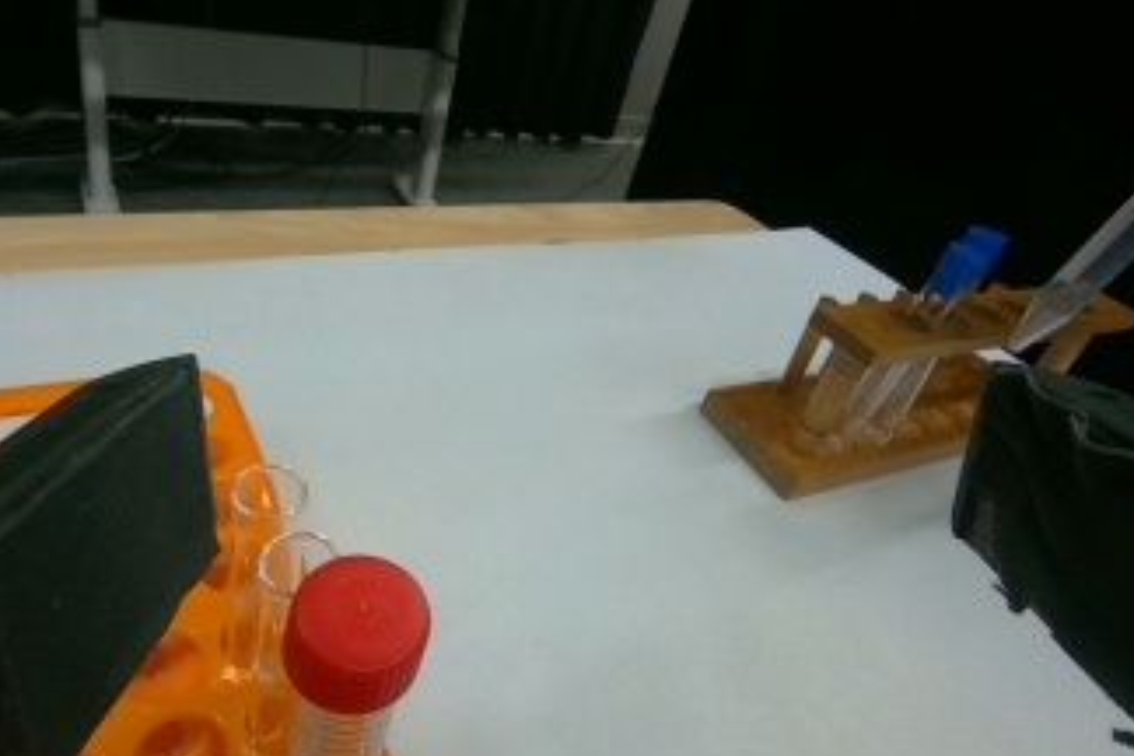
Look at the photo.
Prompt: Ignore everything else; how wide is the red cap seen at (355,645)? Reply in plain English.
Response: 20mm or so.

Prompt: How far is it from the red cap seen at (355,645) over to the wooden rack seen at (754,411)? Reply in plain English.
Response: roughly 309mm

